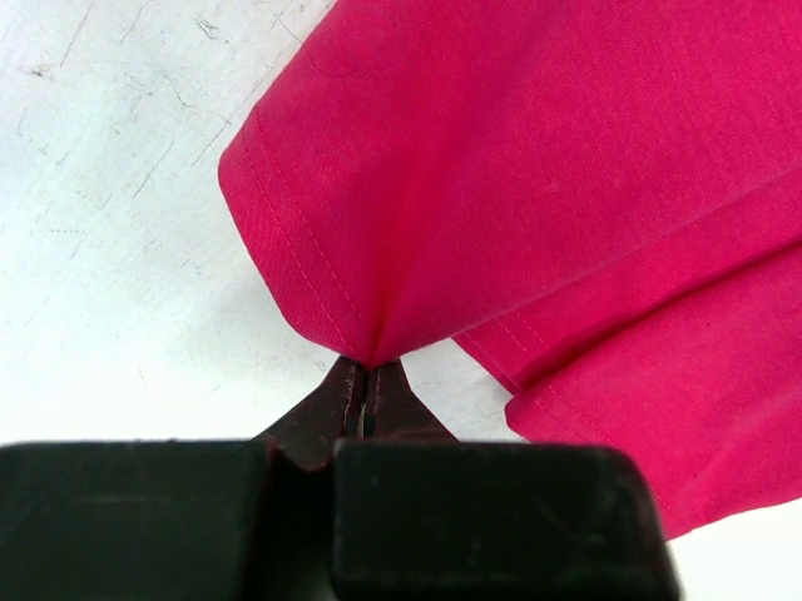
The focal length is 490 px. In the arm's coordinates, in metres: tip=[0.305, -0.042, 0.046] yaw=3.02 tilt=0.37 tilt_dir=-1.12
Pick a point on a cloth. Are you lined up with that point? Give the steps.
Cloth: pixel (555, 184)
Going straight down, the gripper lands at: (397, 301)
Gap right in the picture ≈ 0.045 m
Gap up in the picture ≈ 0.055 m
Picture right, in the arm's axes = (cos(yaw), sin(yaw)) = (cos(3.02), sin(3.02)) = (-0.993, 0.121)
Picture up, in the arm's axes = (-sin(yaw), cos(yaw)) = (-0.121, -0.993)
Move = gap right × picture right + gap up × picture up = 0.045 × (-0.993, 0.121) + 0.055 × (-0.121, -0.993) = (-0.051, -0.049) m
New position = tip + move = (0.305, -0.042) + (-0.051, -0.049) = (0.254, -0.091) m
Length of the move = √((-0.051)² + (-0.049)²) = 0.071 m
Lined up (within 0.02 m)? 0.071 ≥ 0.02, so no
